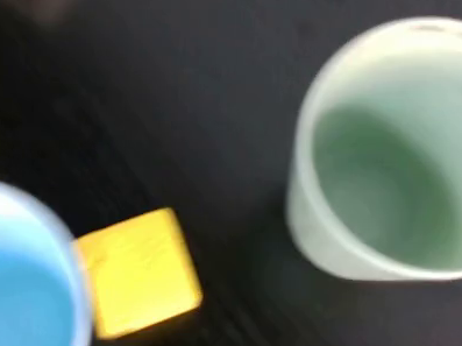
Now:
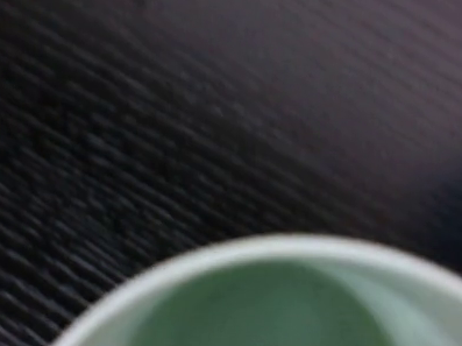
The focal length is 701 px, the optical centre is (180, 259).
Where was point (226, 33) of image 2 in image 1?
[336, 33]
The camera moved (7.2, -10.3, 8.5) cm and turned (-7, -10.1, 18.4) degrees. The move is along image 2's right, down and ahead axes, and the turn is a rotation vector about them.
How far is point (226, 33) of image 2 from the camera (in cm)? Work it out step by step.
Same point in image 1: (336, 33)
Lens distortion: small
With the camera's turn undone = (336, 33) rotated by (7, 10.1, -18.4) degrees = (378, -142)
Parallax in y = -142 - 33 = -175 px
Pixels from centre = -142 - 259 = -401 px
Depth = (focal length · move down - pixels from centre · move ahead) / parallax = (701 · (-10.3) - (-401) · 8.5) / (-175) = (-7220.3 - (-3408.5)) / (-175) = -3811.8 / (-175) = 21.8 cm
